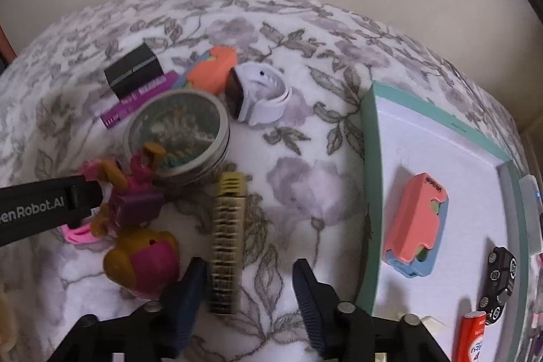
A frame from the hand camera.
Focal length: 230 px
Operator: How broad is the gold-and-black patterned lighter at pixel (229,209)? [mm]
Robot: 16
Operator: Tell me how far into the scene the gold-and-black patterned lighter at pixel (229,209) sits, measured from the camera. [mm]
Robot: 126
